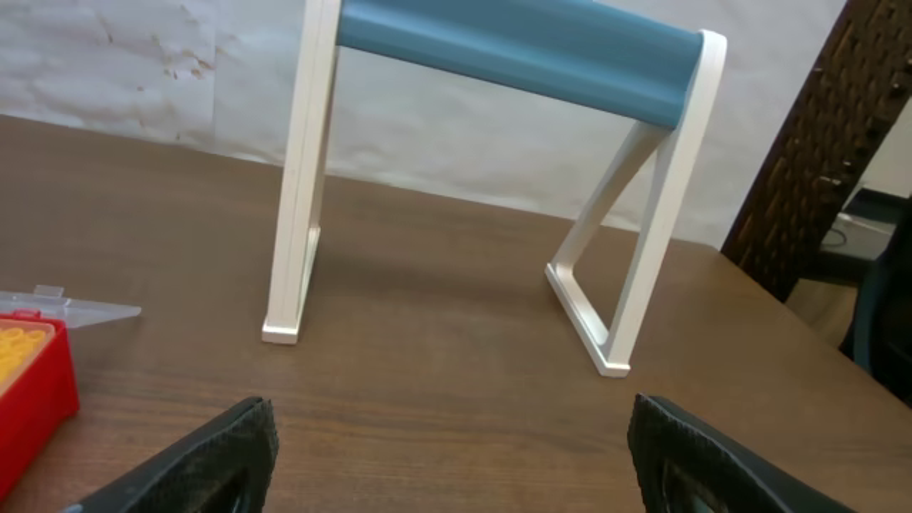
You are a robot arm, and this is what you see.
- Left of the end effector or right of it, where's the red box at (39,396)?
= left
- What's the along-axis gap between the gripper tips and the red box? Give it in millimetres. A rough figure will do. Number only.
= 93
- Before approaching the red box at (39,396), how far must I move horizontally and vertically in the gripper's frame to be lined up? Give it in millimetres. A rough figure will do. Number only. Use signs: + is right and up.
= -207, -95
